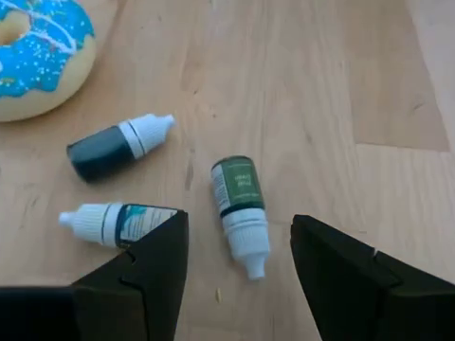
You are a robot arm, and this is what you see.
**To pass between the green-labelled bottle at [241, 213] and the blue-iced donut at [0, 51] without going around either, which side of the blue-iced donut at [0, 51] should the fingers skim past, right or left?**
right

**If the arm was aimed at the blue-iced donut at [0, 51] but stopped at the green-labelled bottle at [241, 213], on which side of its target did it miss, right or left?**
right

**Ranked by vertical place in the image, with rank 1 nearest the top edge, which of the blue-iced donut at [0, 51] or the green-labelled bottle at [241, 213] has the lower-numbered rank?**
the blue-iced donut

